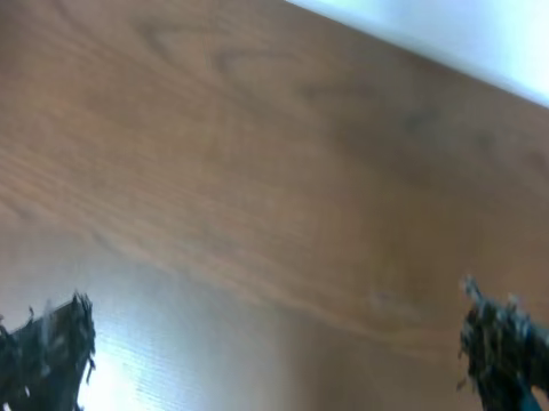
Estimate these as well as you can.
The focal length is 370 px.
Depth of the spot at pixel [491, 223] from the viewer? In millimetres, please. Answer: 449 mm
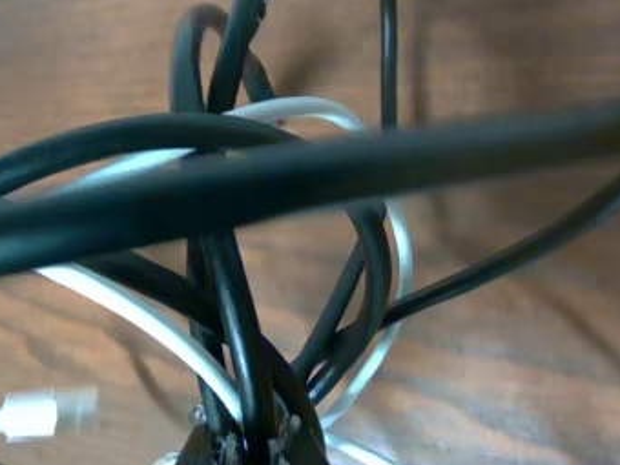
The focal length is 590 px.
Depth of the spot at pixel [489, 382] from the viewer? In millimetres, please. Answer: 175 mm
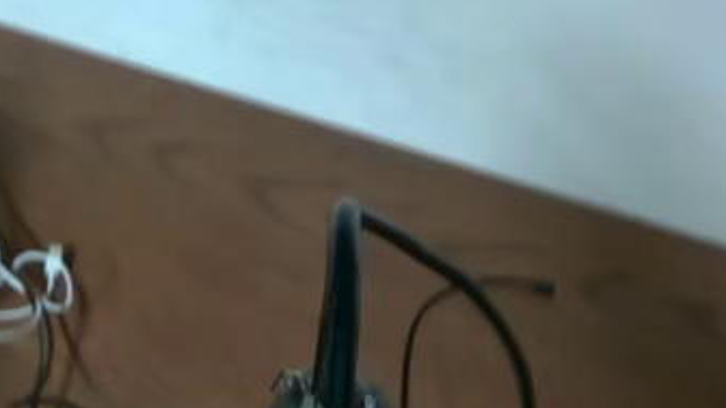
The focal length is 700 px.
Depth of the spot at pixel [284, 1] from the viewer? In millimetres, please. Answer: 642 mm
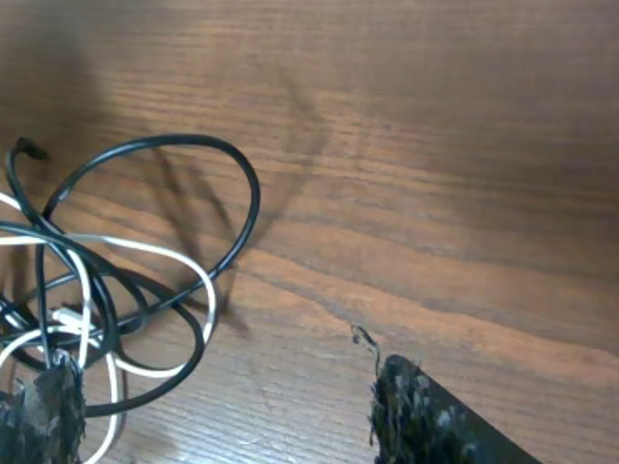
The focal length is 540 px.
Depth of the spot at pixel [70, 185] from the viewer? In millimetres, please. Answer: 312 mm
